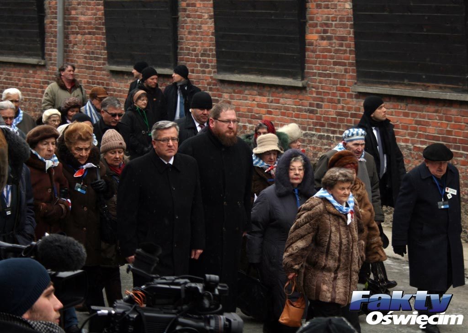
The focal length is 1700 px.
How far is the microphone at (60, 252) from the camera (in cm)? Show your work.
Opposite edges: (35, 255), (86, 255)
Physical span across the line of sight ≈ 26.3 cm
Apparent span = 86 - 35 = 51 px
Distance = focal length * physical span / apparent span = 1700 * 26.3 / 51 = 876.7 cm
